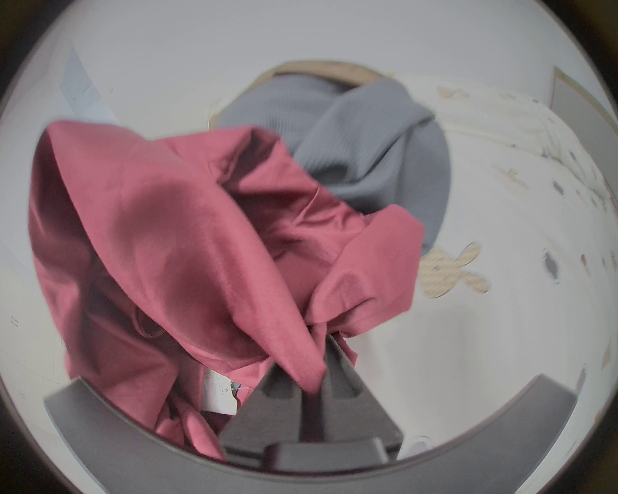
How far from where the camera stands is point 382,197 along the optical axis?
0.366 ft

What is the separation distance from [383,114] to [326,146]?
59mm

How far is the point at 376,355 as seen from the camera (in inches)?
5.01

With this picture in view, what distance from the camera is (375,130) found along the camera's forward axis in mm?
99

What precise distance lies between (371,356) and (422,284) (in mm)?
86

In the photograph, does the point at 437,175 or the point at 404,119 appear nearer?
the point at 404,119

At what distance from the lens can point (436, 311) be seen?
130 millimetres

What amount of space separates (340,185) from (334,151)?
0.02 meters

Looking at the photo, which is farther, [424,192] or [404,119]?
[424,192]

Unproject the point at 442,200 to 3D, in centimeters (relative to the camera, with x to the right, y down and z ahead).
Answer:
(12.6, -4.6, 12.8)

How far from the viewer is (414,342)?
123 millimetres

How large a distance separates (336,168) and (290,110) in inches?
2.65

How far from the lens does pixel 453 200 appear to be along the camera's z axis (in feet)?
0.58

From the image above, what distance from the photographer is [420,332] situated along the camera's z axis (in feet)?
0.41

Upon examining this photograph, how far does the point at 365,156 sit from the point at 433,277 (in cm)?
13.6

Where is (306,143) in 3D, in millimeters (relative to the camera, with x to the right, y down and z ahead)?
(-2, -67, 96)

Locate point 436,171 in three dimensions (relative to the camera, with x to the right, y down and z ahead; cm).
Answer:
(11.4, -6.9, 11.8)

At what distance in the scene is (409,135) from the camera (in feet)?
0.32

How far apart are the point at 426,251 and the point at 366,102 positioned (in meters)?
0.14

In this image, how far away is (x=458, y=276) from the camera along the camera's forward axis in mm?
137

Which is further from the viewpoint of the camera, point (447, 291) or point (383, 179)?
point (447, 291)
